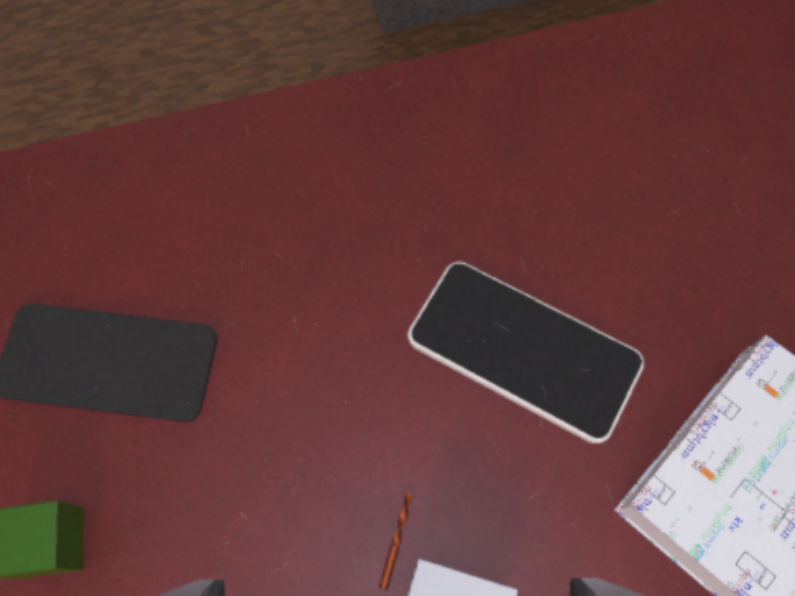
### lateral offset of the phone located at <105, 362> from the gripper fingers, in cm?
19.9 centimetres left

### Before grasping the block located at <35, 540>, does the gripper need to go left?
yes

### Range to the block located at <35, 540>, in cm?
approx. 38.5 centimetres

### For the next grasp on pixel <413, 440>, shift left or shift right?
right

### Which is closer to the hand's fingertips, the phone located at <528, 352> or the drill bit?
the drill bit

